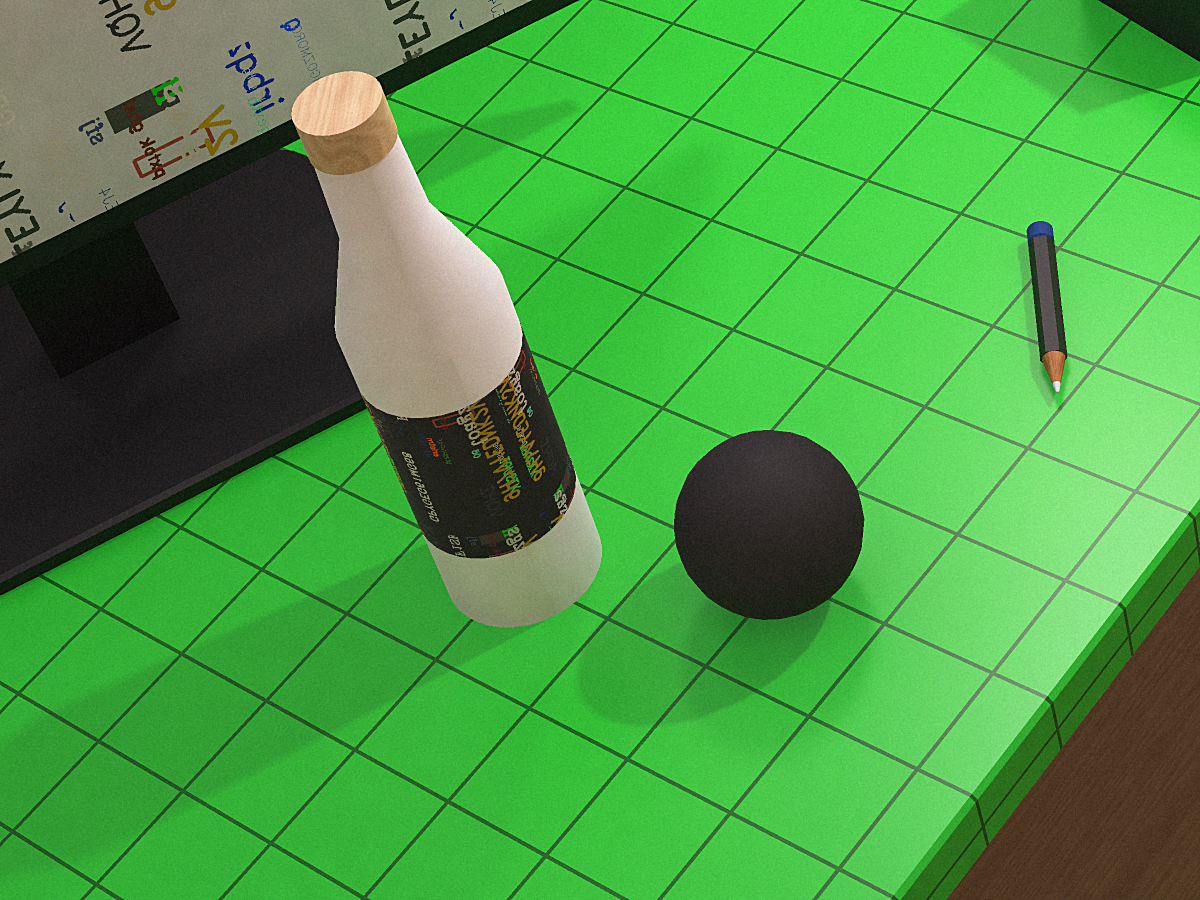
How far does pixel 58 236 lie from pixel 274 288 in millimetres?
101

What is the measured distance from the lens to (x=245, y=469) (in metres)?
1.168

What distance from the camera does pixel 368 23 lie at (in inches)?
45.75

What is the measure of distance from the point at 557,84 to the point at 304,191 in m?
0.120

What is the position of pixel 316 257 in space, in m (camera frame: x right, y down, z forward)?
(-0.118, -0.080, 1.231)

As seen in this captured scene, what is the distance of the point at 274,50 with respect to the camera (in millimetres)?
1151

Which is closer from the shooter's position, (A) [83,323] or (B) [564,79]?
(A) [83,323]

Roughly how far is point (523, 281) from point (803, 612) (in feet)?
0.772

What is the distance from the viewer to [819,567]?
1.016 meters

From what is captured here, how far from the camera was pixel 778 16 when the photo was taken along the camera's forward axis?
4.195 ft

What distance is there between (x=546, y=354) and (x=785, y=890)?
11.04 inches

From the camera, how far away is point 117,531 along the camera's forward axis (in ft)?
3.805

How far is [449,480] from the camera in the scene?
1.024m

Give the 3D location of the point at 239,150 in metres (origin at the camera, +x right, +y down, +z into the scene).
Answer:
(-0.143, -0.119, 1.174)

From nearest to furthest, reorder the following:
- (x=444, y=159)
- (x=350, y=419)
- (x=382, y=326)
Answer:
(x=382, y=326)
(x=350, y=419)
(x=444, y=159)

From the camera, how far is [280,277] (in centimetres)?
122.8

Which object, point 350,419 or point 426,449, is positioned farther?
point 350,419
